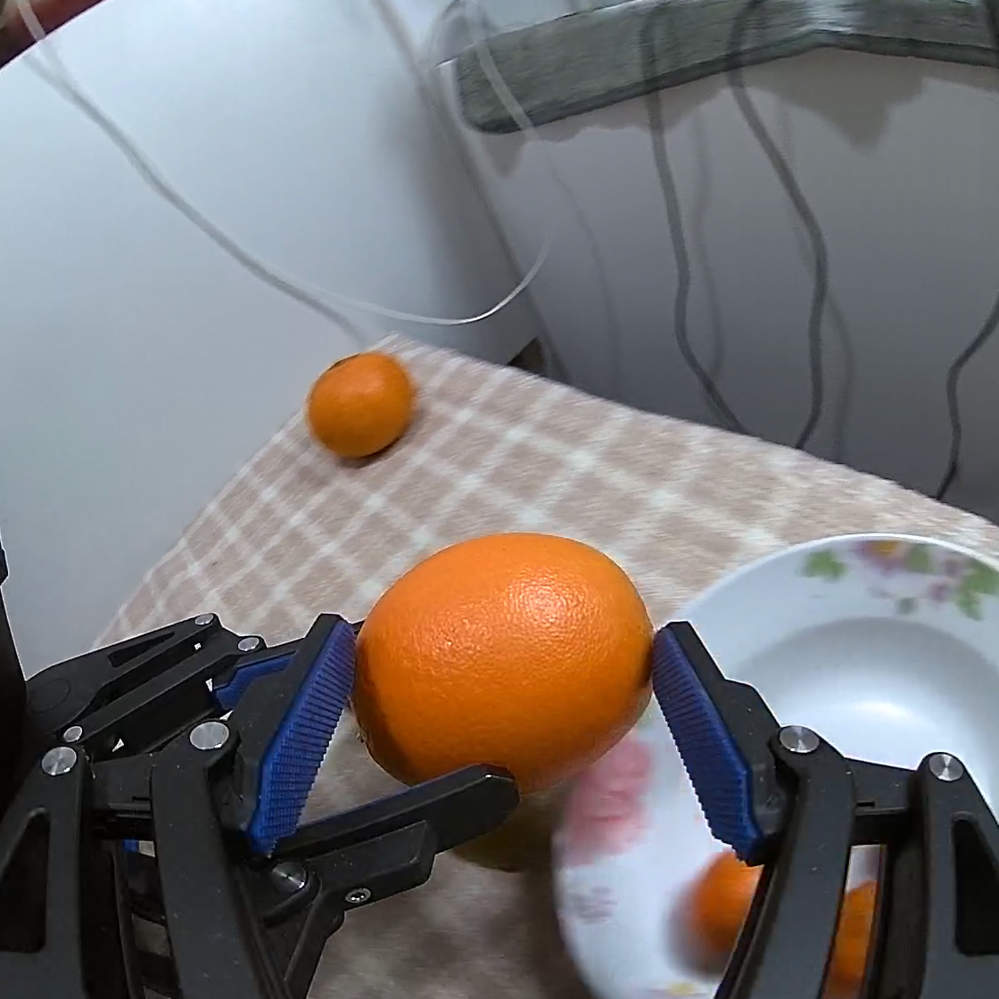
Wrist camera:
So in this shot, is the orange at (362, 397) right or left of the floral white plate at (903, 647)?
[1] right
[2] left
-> [2] left
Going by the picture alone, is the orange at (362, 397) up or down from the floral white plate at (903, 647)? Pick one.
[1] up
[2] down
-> [1] up
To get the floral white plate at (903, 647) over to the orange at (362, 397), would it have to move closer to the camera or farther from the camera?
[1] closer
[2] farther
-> [2] farther
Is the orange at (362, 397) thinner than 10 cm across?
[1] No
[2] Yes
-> [2] Yes
